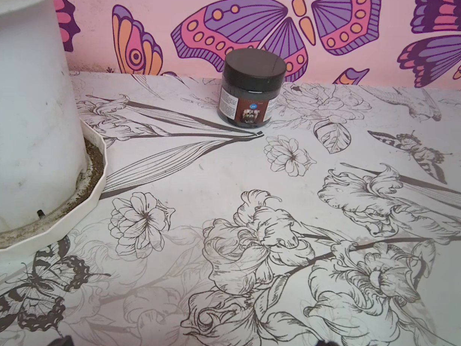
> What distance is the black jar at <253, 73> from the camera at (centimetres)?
Depth: 26.4 cm.
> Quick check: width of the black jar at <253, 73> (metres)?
It's about 0.062 m across.
